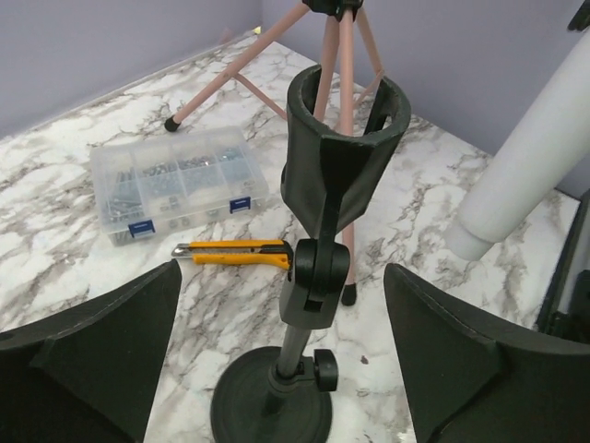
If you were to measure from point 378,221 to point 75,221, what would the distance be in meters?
0.394

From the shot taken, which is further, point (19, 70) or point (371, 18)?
point (371, 18)

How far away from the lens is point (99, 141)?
53.4cm

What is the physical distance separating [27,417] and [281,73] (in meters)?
0.727

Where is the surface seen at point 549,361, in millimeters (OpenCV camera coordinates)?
(37, 20, 53)

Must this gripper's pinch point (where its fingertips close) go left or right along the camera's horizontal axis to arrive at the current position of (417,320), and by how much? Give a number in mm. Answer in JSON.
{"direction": "right", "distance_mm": 43}

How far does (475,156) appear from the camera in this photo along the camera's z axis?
2.045 ft

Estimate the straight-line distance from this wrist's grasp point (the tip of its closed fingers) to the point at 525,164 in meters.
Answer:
0.129

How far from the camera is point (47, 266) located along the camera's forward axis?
0.406 metres

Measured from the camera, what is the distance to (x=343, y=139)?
9.9 centimetres

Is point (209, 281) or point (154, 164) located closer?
point (209, 281)

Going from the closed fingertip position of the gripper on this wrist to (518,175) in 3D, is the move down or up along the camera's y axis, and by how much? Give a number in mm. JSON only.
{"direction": "up", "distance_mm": 44}

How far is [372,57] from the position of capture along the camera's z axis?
481 millimetres

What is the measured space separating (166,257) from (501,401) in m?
0.414

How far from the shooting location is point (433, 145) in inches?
24.77

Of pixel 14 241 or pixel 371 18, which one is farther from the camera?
pixel 371 18

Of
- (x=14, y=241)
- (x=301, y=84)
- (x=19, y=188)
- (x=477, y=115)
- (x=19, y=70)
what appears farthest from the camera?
(x=477, y=115)

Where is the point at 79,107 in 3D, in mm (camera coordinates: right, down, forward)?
(-353, -191, 577)

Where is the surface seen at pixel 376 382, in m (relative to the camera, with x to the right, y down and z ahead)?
(0.082, 0.162, 0.373)

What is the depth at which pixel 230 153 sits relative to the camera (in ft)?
1.634

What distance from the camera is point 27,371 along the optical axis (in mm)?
66

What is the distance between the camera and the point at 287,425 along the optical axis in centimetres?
32.4

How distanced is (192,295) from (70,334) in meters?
0.339

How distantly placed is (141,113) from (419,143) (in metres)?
0.470

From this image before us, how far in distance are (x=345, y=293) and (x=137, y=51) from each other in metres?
0.547

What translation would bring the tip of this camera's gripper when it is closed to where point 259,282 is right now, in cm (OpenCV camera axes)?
(-3.9, 4.8, 27.7)

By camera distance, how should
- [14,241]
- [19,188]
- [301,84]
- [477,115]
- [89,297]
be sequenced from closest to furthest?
[301,84] < [89,297] < [14,241] < [19,188] < [477,115]
